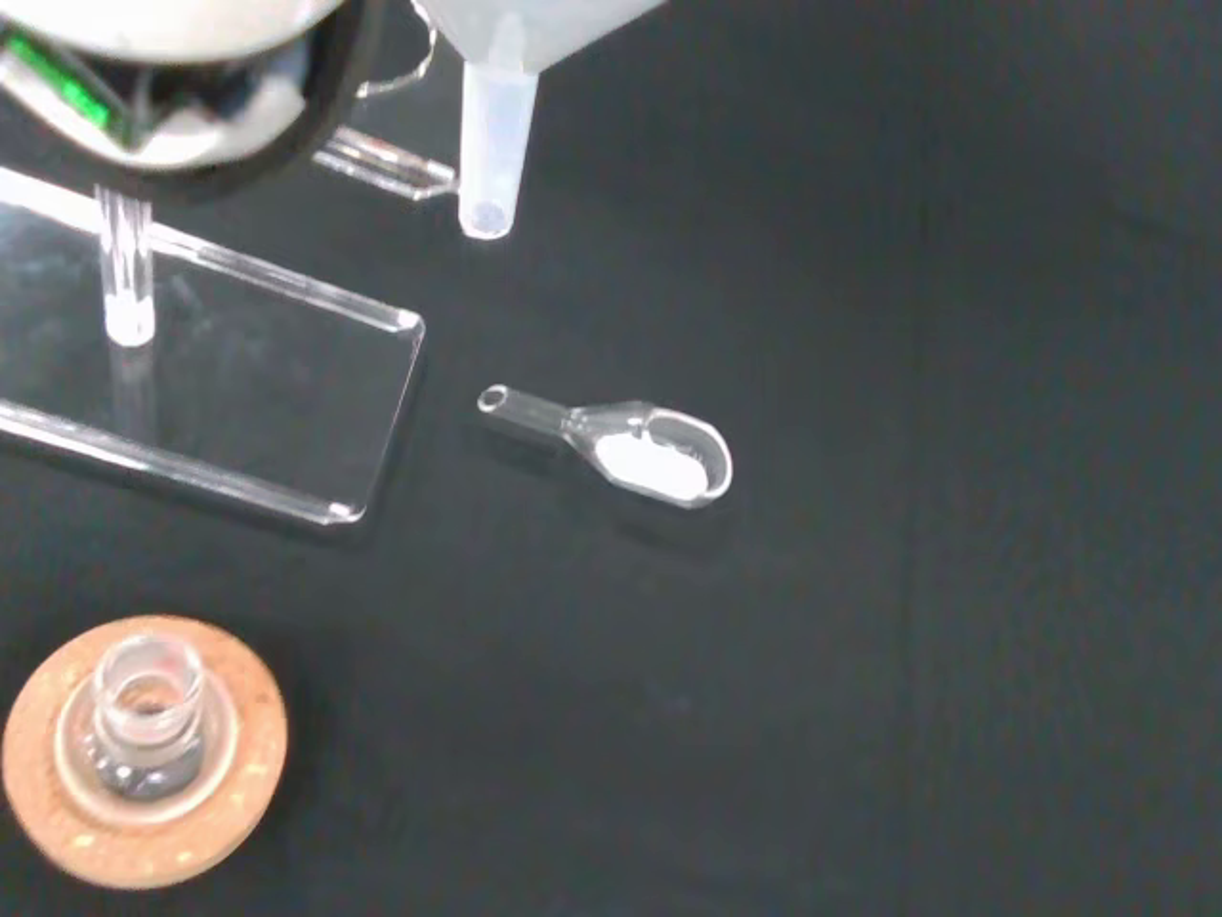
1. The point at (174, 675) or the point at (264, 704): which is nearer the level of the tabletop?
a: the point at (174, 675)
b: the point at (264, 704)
b: the point at (264, 704)
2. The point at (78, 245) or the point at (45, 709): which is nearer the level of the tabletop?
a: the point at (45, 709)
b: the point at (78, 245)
b: the point at (78, 245)
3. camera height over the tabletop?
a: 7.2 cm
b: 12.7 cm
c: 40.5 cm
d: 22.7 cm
c: 40.5 cm
